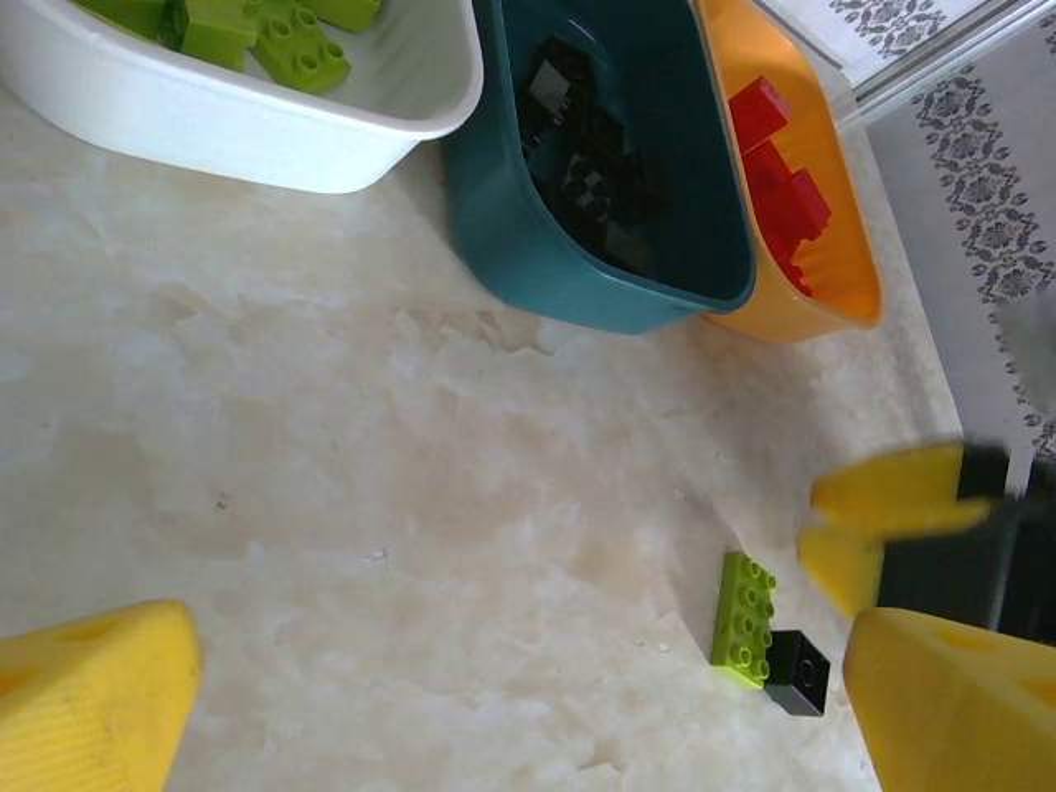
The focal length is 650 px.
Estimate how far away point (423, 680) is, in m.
0.231
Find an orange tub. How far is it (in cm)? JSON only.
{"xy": [749, 45], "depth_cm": 48.4}
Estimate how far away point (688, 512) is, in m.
0.352
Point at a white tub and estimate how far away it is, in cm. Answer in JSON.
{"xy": [134, 98], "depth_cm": 18.6}
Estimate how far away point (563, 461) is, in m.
0.305
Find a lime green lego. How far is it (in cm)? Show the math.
Location: (743, 639)
Opposite edges: (737, 680), (754, 562)
Size in pixels = sqrt((754 - 737)**2 + (680 - 562)**2) = 119 px
True size ~ 6.3 cm
Depth = focal length * true size / size in pixels = 650 * 6.3 / 119 = 34.4 cm
